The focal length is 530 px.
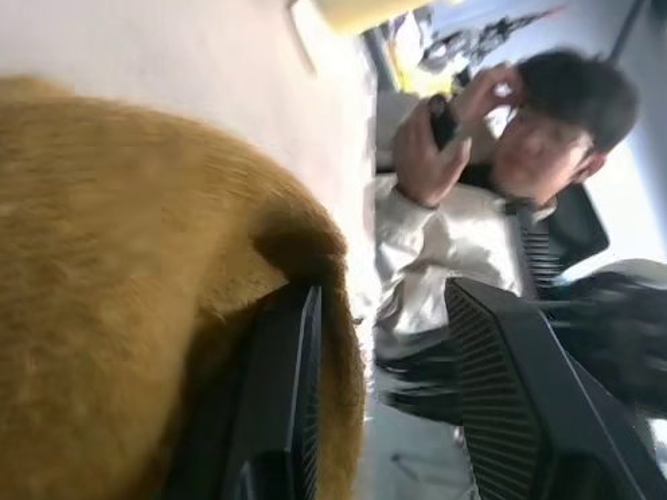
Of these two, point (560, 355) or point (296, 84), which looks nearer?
point (560, 355)

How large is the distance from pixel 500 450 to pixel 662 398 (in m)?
0.110

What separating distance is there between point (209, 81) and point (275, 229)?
0.392ft

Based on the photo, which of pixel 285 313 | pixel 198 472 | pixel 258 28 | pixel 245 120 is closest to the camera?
pixel 198 472

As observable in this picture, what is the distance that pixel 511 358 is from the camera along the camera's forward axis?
0.218ft

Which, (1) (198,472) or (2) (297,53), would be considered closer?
(1) (198,472)

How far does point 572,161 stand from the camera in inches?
32.88

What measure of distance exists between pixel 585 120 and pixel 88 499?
877 mm

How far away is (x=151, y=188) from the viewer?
2.56 inches

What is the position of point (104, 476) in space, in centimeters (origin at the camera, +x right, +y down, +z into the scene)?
(-2.5, 2.5, 5.6)

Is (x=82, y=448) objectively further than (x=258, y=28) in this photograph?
No

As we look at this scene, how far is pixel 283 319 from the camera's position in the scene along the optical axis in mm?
76

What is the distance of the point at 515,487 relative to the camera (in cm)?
6.2

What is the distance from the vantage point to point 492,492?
0.070 m

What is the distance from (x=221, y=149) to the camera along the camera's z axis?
7.3cm

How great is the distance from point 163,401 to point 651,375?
0.142 meters

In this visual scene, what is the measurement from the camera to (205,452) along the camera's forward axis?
5.5 centimetres

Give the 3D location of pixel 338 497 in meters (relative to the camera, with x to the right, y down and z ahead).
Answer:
(0.001, 0.049, 0.102)

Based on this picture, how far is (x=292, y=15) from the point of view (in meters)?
0.310

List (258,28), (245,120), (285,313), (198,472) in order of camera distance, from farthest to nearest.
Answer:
1. (258,28)
2. (245,120)
3. (285,313)
4. (198,472)

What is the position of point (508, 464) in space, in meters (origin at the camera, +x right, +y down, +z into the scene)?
(0.022, 0.027, 0.065)

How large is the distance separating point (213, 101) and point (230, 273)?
121 millimetres

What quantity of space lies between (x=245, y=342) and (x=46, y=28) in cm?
8.8
